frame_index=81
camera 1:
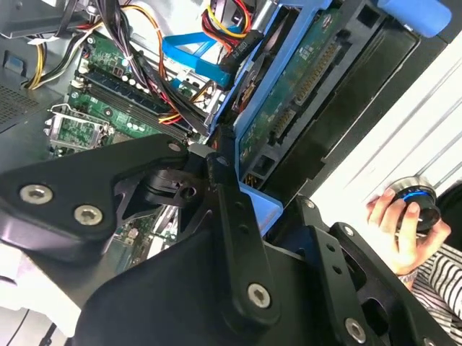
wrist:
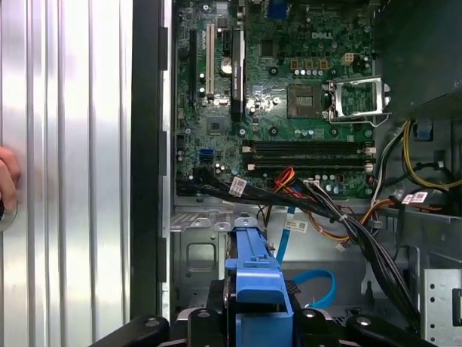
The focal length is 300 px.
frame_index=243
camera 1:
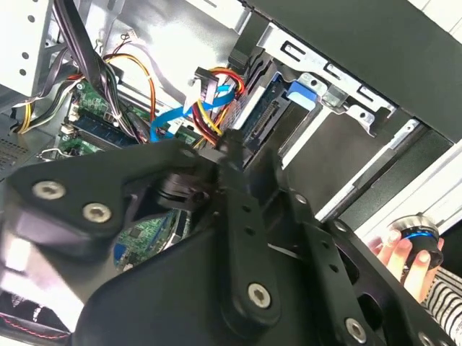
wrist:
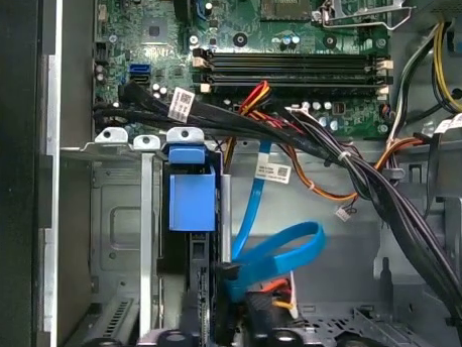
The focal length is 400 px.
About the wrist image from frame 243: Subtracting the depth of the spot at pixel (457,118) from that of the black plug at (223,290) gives -9.1 cm.
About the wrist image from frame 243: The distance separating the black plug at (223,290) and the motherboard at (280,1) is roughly 25.5 cm.
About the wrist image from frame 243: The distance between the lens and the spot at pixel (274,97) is 32.2 cm.
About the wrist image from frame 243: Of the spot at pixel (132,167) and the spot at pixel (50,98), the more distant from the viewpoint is the spot at pixel (132,167).
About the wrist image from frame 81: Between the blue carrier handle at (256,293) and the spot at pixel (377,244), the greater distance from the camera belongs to the spot at pixel (377,244).
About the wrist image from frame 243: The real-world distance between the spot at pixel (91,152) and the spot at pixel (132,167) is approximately 13.4 cm.
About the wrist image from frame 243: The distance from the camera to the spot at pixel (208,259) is 19.1 cm.
